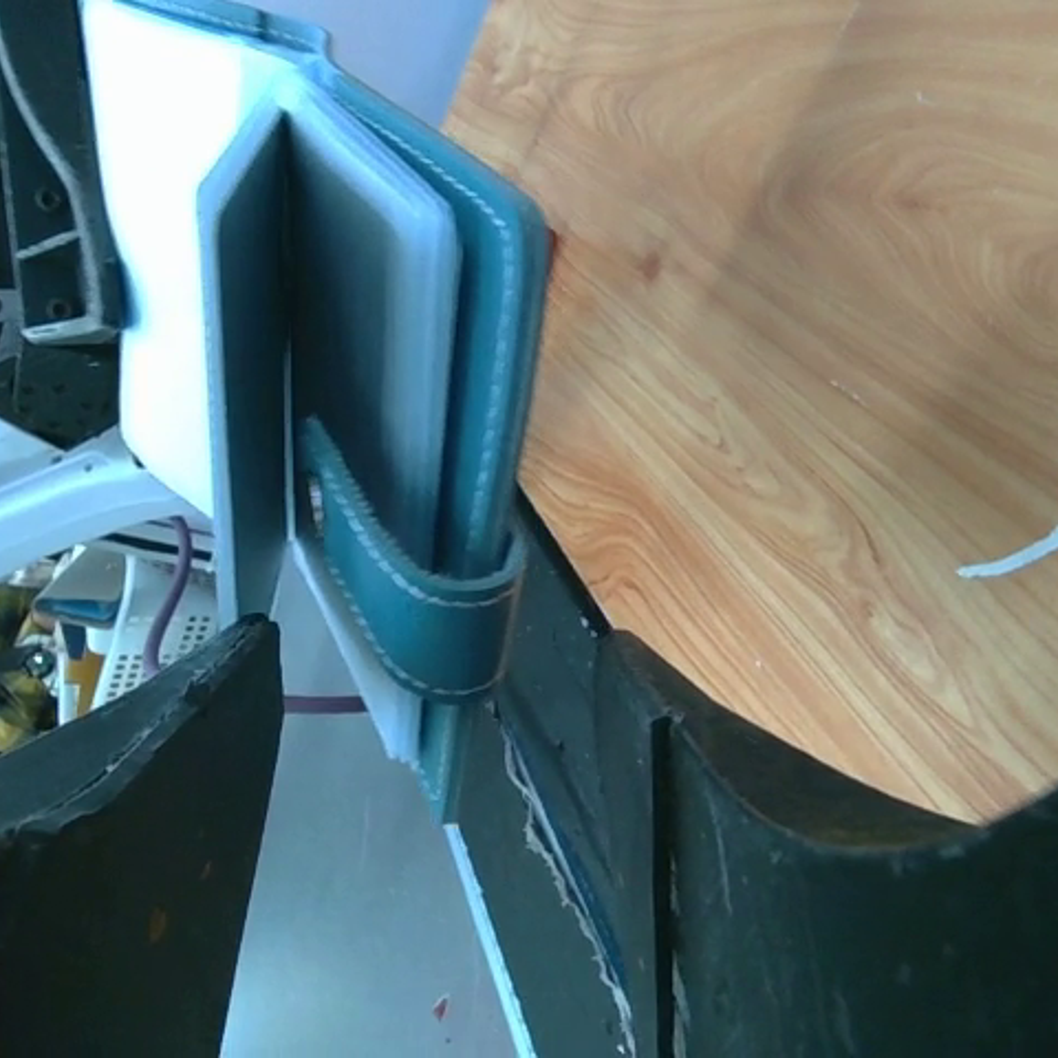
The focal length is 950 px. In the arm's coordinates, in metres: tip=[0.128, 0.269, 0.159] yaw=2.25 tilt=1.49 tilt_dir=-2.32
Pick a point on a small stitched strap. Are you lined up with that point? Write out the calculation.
Small stitched strap: at (433, 618)
Spot straight below the gripper: (1008, 762)
Error right in the picture ≈ 0.028 m (as if seen from straight overhead; perspective puts the point's pixel left of the landing spot)
Error up in the picture ≈ -0.011 m (as if seen from straight overhead; perspective puts the point's pixel above the landing spot)
Picture right, in the arm's axes = (cos(yaw), sin(yaw)) = (cos(2.25), sin(2.25)) = (-0.628, 0.778)
Picture up, in the arm's axes = (-sin(yaw), cos(yaw)) = (-0.778, -0.628)
Move = error right × picture right + error up × picture up = 0.028 × (-0.628, 0.778) + (-0.011) × (-0.778, -0.628) = (-0.009, 0.029) m
Goal = tip + move = (0.128, 0.269) + (-0.009, 0.029) = (0.119, 0.298) m
Distance to move = √((-0.009)² + 0.029²) = 0.030 m
Lined up (within 0.02 m)? 0.030 ≥ 0.02, so no
